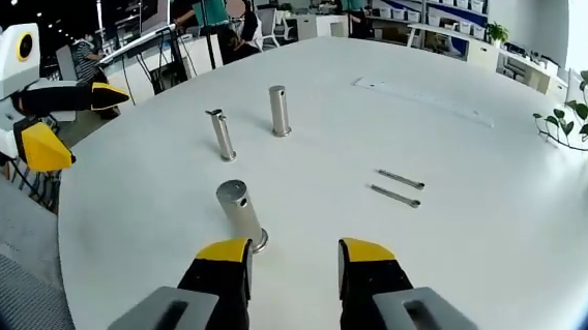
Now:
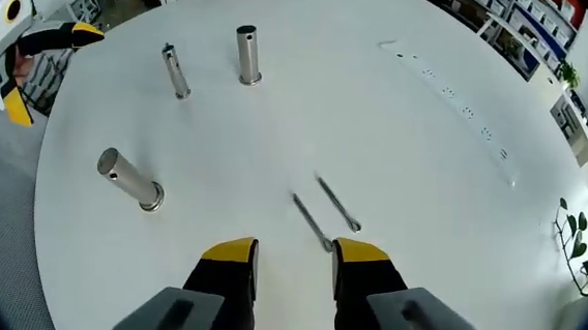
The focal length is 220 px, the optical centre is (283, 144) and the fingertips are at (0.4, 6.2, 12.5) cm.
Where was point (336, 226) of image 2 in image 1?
[410, 191]
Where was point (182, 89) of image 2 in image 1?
[229, 151]
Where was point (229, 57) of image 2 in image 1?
[254, 120]
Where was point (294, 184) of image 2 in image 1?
[366, 180]
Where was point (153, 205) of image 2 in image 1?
[258, 247]
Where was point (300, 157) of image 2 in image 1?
[357, 164]
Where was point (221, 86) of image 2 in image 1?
[260, 141]
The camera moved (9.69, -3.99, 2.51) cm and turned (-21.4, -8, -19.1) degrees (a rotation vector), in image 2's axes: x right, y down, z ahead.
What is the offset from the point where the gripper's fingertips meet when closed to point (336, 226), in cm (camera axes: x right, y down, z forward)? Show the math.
In image 1: (410, 191)
Lens distortion: too large to triangulate
Depth: about 15.3 cm
Right of the camera: about 4.0 cm
Down from the camera: about 6.1 cm
Offset = (right, down, depth) - fingertips = (4.0, 6.1, 15.3) - (0.4, 6.2, 12.5) = (3.6, -0.1, 2.8) cm
Between the fingers? no
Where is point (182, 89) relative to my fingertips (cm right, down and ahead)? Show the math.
In image 1: (229, 151)
Lens distortion: too large to triangulate
Depth: about 21.0 cm
Right of the camera: about -10.7 cm
Down from the camera: about -5.8 cm
Offset = (right, down, depth) - fingertips = (-10.7, -5.8, 21.0) - (0.4, 6.2, 12.5) = (-11.1, -12.0, 8.5) cm
Between the fingers? no
